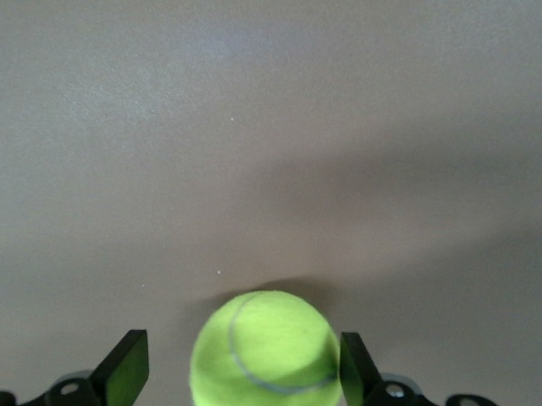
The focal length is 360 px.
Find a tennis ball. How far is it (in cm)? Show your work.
Pixel: (264, 359)
Endpoints: (191, 362), (338, 362)
Apparent span = 338 − 191 = 147 px
Actual span ≈ 5.8 cm
Distance = focal length × actual span ÷ apparent span = 360 × 5.8 ÷ 147 = 14.2 cm
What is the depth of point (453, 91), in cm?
15.3
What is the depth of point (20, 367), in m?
0.198
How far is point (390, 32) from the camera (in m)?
0.151
